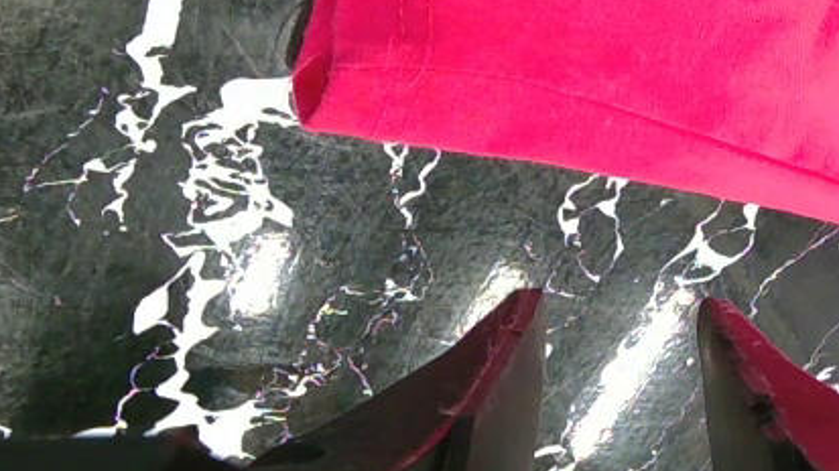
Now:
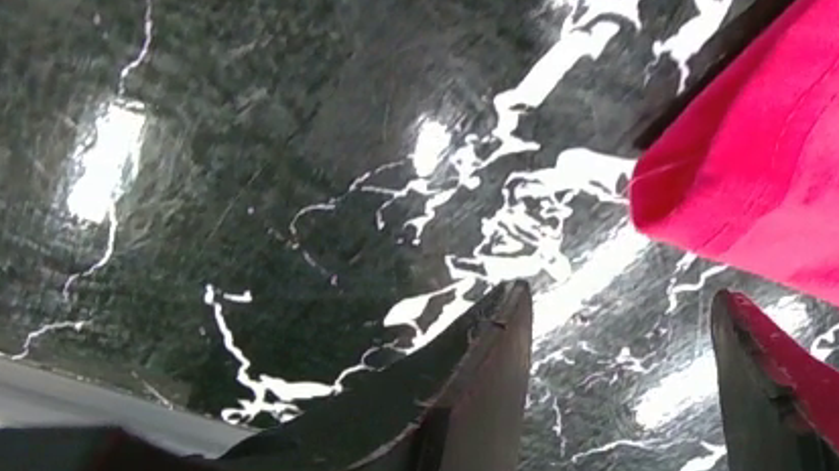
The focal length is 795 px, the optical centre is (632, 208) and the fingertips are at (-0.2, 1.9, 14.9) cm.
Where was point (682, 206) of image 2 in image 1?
[331, 88]
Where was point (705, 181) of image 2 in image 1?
[341, 58]
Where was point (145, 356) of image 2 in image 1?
out of view
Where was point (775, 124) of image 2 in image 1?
out of view
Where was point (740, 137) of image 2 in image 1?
[359, 10]
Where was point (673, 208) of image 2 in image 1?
[324, 93]
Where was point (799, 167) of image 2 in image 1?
[433, 28]
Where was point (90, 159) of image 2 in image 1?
out of view
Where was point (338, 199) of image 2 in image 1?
[17, 207]
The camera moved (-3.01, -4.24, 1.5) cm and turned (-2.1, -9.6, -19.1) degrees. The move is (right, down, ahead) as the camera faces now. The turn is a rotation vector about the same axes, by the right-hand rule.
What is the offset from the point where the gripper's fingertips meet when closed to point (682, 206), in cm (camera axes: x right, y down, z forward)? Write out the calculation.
Same point in image 1: (331, 88)
Lens distortion: small
Corrected for the turn = (331, 88) rotated by (2.1, 9.6, 19.1) degrees = (529, -3)
Shift in y = -3 - 206 = -209 px
Pixels from centre = -3 - 208 = -211 px
Depth = (focal length * move down - pixels from centre * move ahead) / shift = (795 * (-4.24) - (-211) * 1.5) / (-209) = (-3370.8 - (-316.5)) / (-209) = -3054.3 / (-209) = 14.6 cm
Right of the camera = (x - centre x) * depth / focal length = (682 - 632) * 14.6 / 795 = 0.9 cm
Down from the camera = (y - centre y) * depth / focal length = (206 - 208) * 14.6 / 795 = 0.0 cm
Offset = (right, down, depth) - fingertips = (0.9, 0.0, 14.6) - (-0.2, 1.9, 14.9) = (1.1, -1.9, -0.3) cm
Between the fingers? maybe
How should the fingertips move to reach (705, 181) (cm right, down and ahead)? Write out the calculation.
Same point in image 1: (341, 58)
Lens distortion: small
Corrected for the turn = (341, 58) rotated by (2.1, 9.6, 19.1) degrees = (547, -28)
Shift in y = -28 - 181 = -209 px
Pixels from centre = -28 - 208 = -236 px
Depth = (focal length * move down - pixels from centre * move ahead) / shift = (795 * (-4.24) - (-236) * 1.5) / (-209) = (-3370.8 - (-354)) / (-209) = -3016.8 / (-209) = 14.4 cm
Right of the camera = (x - centre x) * depth / focal length = (705 - 632) * 14.4 / 795 = 1.3 cm
Down from the camera = (y - centre y) * depth / focal length = (181 - 208) * 14.4 / 795 = -0.5 cm
Offset = (right, down, depth) - fingertips = (1.3, -0.5, 14.4) - (-0.2, 1.9, 14.9) = (1.5, -2.4, -0.5) cm
Between the fingers? no
